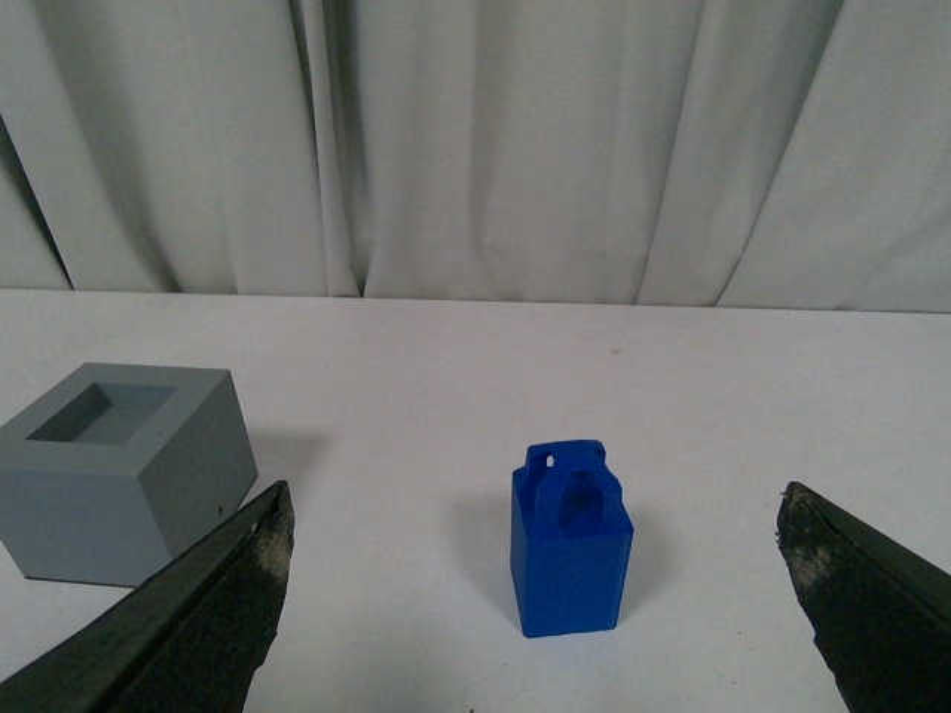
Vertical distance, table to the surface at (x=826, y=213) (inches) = 4.3
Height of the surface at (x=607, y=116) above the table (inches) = 7.2
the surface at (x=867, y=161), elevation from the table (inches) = 6.1
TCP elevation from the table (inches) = 7.2
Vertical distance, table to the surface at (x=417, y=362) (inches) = 0.0
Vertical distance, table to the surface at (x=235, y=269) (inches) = 1.3
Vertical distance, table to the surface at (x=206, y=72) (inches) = 8.6
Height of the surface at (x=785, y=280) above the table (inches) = 1.6
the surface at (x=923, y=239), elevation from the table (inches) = 3.4
